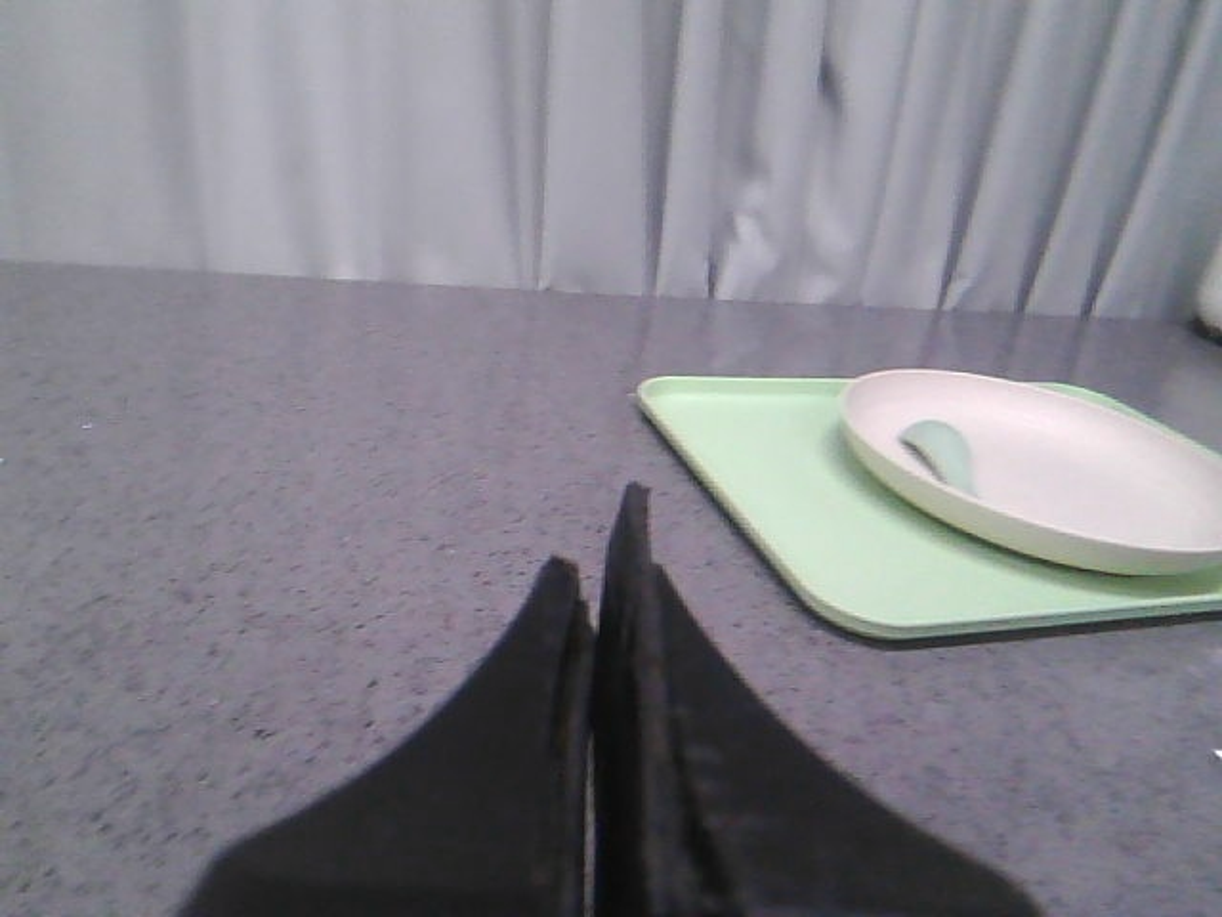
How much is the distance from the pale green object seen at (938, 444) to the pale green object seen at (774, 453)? about 0.097 meters
